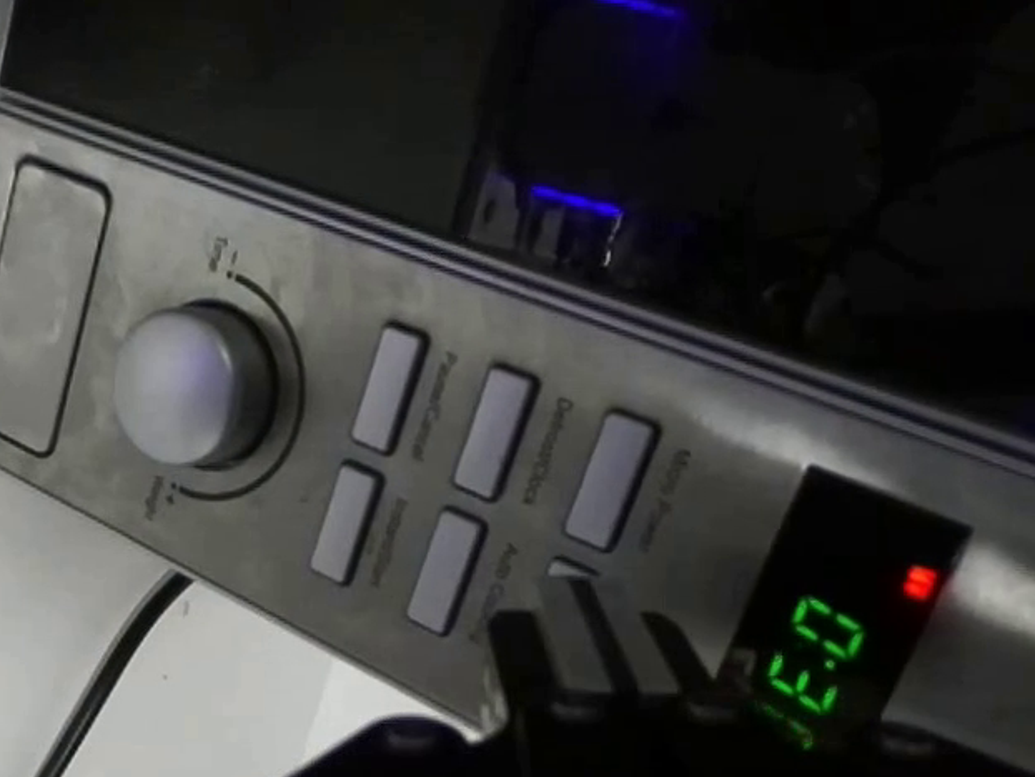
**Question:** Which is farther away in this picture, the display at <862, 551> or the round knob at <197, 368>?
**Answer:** the round knob

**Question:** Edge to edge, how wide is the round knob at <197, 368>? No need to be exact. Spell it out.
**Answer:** three centimetres

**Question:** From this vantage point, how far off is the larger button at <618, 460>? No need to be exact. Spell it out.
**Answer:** nineteen centimetres

